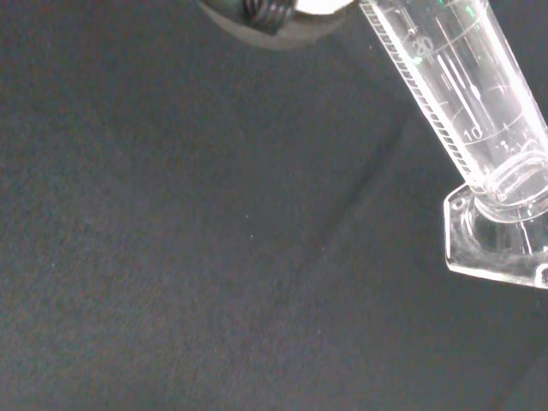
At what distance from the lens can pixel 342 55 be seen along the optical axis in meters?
0.29

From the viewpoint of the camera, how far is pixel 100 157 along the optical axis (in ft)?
0.85

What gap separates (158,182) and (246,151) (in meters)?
0.05

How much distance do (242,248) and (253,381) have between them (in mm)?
90

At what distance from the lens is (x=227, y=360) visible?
1.040ft

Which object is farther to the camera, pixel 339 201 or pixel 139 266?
pixel 339 201

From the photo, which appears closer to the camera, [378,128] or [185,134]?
[185,134]

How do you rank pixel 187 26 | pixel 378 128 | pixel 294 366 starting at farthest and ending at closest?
pixel 294 366
pixel 378 128
pixel 187 26

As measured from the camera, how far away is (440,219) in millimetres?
341

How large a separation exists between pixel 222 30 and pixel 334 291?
0.555 ft

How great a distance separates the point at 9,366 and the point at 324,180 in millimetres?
196

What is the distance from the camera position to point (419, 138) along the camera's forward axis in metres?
0.32

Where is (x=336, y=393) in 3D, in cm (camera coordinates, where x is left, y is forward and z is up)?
(-4.0, 35.3, -12.6)

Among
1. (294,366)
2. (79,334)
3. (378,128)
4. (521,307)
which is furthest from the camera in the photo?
(521,307)

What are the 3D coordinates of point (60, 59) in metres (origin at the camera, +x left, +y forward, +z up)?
(0.099, 0.242, 0.067)

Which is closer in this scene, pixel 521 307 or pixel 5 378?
pixel 5 378

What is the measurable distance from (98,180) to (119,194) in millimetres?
12

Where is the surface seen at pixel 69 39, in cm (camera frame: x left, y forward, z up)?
(9.4, 24.1, 7.6)

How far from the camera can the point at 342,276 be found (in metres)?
0.33

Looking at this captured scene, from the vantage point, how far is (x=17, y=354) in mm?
274

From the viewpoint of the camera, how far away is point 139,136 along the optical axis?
26.3 centimetres

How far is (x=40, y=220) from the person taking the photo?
0.849 feet

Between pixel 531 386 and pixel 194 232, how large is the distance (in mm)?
307
